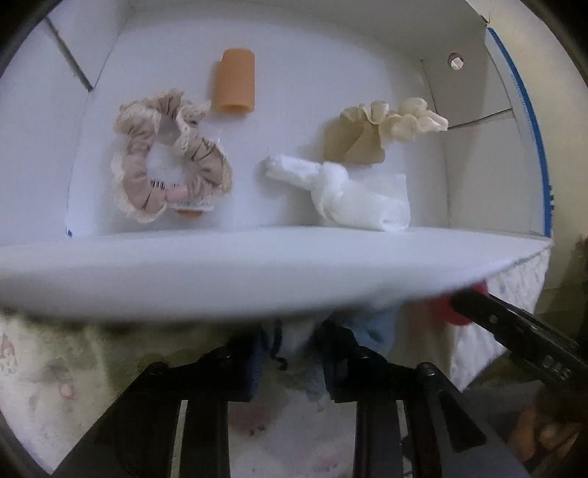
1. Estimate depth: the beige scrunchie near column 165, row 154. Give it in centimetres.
Roughly 9.7 cm from the viewpoint.
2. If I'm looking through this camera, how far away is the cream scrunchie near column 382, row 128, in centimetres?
I'd estimate 11.7 cm.
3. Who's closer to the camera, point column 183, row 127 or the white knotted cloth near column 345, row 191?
Going with point column 183, row 127.
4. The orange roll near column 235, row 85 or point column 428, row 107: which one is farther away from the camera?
Point column 428, row 107, it's more distant.
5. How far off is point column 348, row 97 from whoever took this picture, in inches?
The camera is 5.6 in from point column 348, row 97.
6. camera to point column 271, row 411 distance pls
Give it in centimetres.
Somewhere near 10.5 cm.
